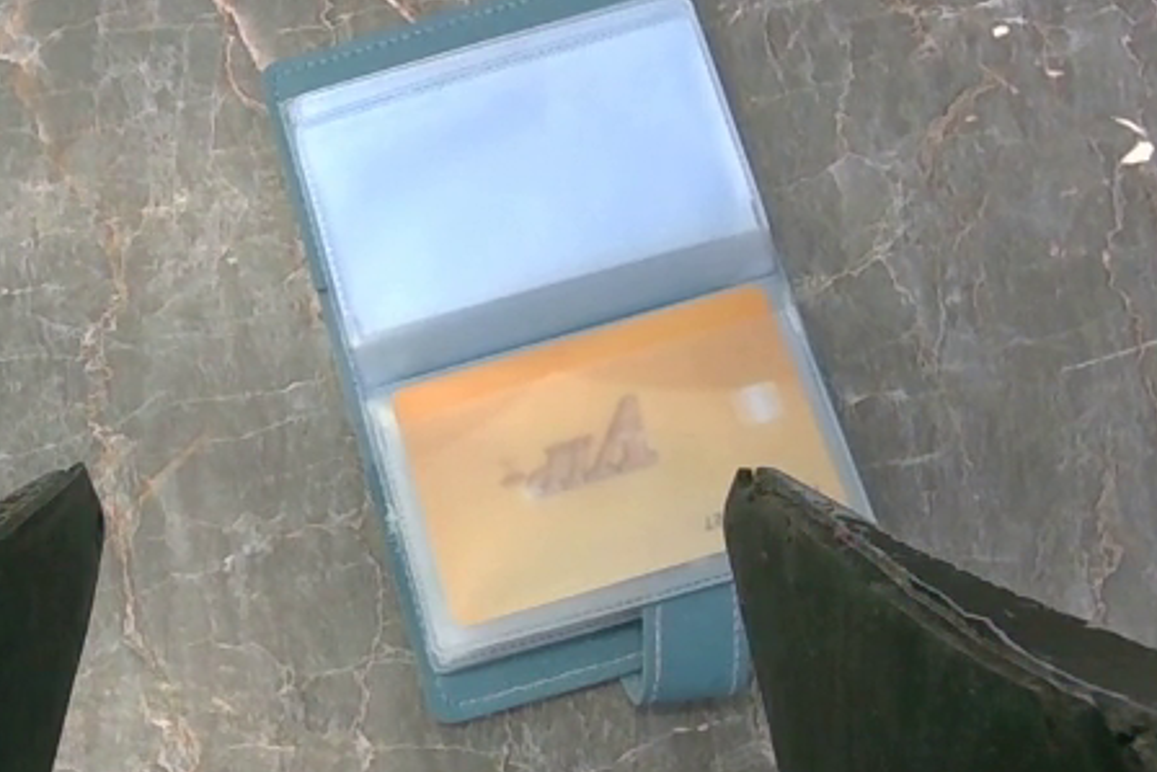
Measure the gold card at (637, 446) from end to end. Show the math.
Physical size ~ 8.8 cm
Endpoints: (419, 512), (815, 394)
Apparent size = sqrt((815 - 419)**2 + (512 - 394)**2) = 413 px
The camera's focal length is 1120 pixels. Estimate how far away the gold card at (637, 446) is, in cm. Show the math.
Distance = focal length * physical size / apparent size = 1120 * 8.8 / 413 = 23.9 cm
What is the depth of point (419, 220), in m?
0.251
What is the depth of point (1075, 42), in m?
0.262
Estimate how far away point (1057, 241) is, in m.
0.254
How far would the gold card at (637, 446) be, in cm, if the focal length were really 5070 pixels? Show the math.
Distance = focal length * physical size / apparent size = 5070 * 8.8 / 413 = 108.0 cm
